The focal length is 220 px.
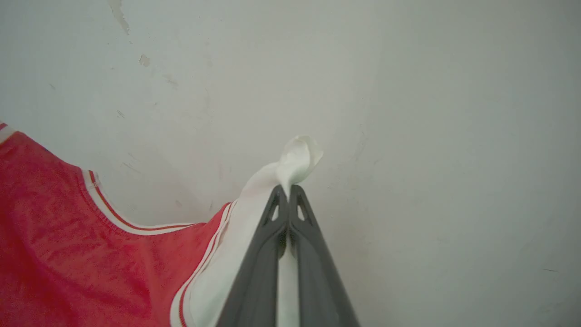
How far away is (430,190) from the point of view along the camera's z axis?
37.1 centimetres

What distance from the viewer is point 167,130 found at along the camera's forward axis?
36.8 cm

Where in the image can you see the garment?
(68, 236)

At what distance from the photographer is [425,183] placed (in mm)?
367

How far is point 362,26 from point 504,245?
46.6cm

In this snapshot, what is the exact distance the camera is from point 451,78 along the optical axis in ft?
0.994

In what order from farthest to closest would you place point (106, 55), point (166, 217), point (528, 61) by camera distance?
point (166, 217) > point (106, 55) > point (528, 61)

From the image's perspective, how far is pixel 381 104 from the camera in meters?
0.325

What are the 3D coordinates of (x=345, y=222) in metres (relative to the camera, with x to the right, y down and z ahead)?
(0.104, 0.110, 0.410)

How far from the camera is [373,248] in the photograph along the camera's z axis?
43.0 centimetres

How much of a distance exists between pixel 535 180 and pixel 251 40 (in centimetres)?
49.8

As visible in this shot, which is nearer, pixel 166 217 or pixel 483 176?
pixel 483 176

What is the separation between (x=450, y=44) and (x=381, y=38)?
92mm

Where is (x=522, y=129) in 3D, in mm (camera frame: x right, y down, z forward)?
(348, -50, 318)

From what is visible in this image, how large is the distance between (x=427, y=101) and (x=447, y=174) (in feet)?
0.420

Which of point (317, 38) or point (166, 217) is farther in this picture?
point (166, 217)

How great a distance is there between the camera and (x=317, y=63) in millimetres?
313

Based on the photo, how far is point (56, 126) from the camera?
38.3 cm
